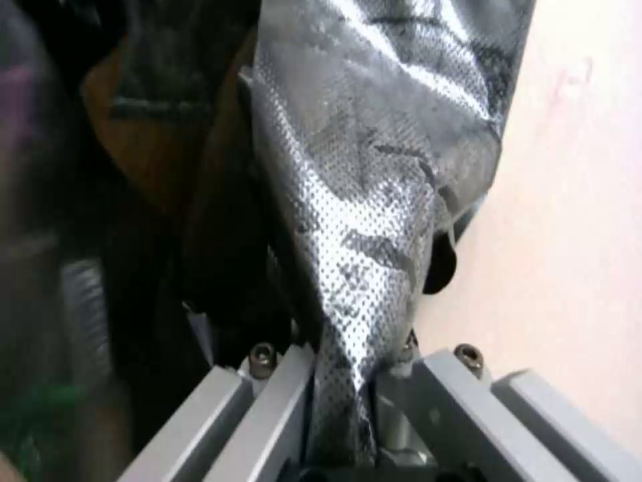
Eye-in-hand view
- point <614, 23> depth from viewpoint: 313 millimeters.
- point <537, 58> depth (from camera): 333 millimeters.
- real distance point <603, 33> to point <537, 58>: 57 millimeters.
- point <603, 33> distance from lens: 316 millimeters.
